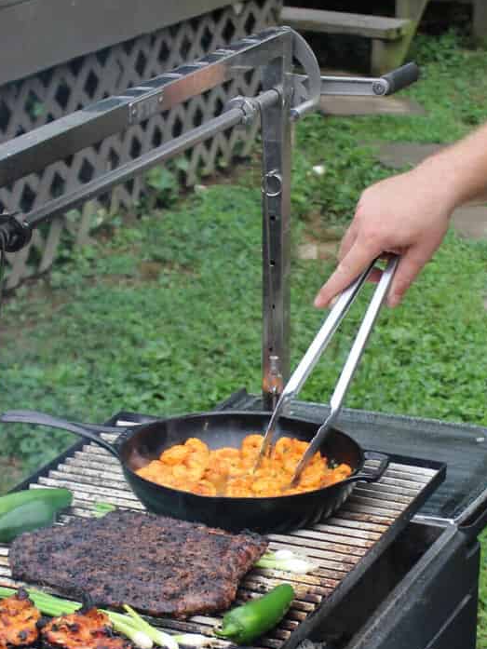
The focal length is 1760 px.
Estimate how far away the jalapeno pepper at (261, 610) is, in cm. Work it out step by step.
Opposite edges: (218, 635), (295, 595)
Real span ≈ 11.3 cm
Apparent span = √((295 − 218)² + (635 − 595)²) = 87 px
Depth = focal length × real span ÷ apparent span = 1760 × 11.3 ÷ 87 = 228.6 cm
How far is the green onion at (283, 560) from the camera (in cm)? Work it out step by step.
Opposite edges: (262, 555), (312, 570)
Real span ≈ 7.5 cm
Apparent span = √((312 − 262)² + (570 − 555)²) = 52 px
Depth = focal length × real span ÷ apparent span = 1760 × 7.5 ÷ 52 = 253.8 cm
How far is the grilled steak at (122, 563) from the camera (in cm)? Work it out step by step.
Opposite edges: (10, 544), (244, 580)
Real span ≈ 32.1 cm
Apparent span = √((244 − 10)² + (580 − 544)²) = 237 px
Depth = focal length × real span ÷ apparent span = 1760 × 32.1 ÷ 237 = 238.4 cm
